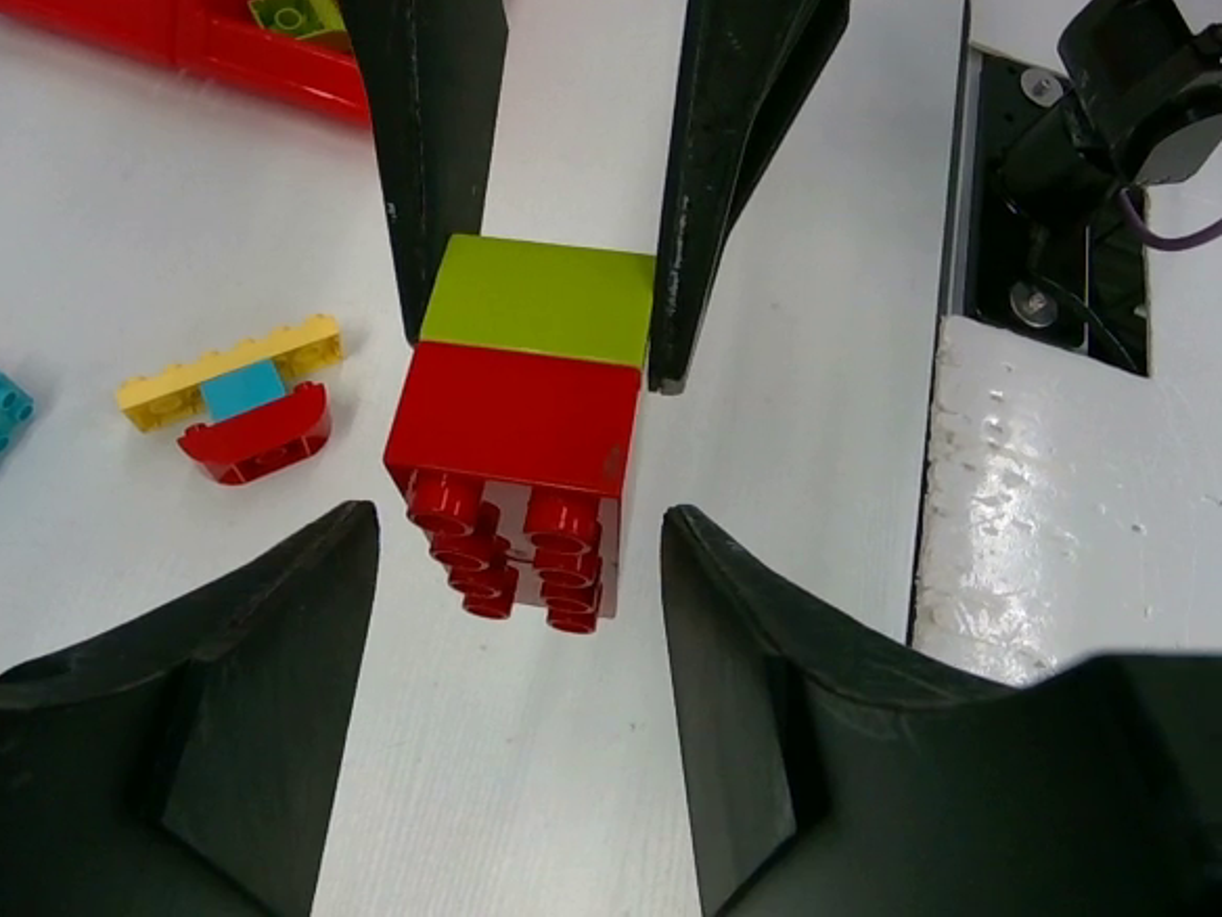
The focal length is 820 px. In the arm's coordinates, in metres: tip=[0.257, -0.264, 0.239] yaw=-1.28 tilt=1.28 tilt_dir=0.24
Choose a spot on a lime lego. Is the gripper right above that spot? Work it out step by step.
Lime lego: at (298, 11)
Spot straight below the gripper: (514, 520)
Gap right in the image ≈ -0.096 m
Gap up in the image ≈ 0.317 m
Image right, in the arm's axes = (cos(yaw), sin(yaw)) = (cos(-1.28), sin(-1.28)) = (0.287, -0.958)
Image up, in the arm's axes = (-sin(yaw), cos(yaw)) = (0.958, 0.287)
Move = gap right * image right + gap up * image up = -0.096 * (0.287, -0.958) + 0.317 * (0.958, 0.287) = (0.276, 0.183) m
New position = tip + move = (0.257, -0.264) + (0.276, 0.183) = (0.533, -0.081) m
Distance to move = sqrt(0.276^2 + 0.183^2) = 0.331 m
Lined up (within 0.02 m)? 0.331 >= 0.02, so no
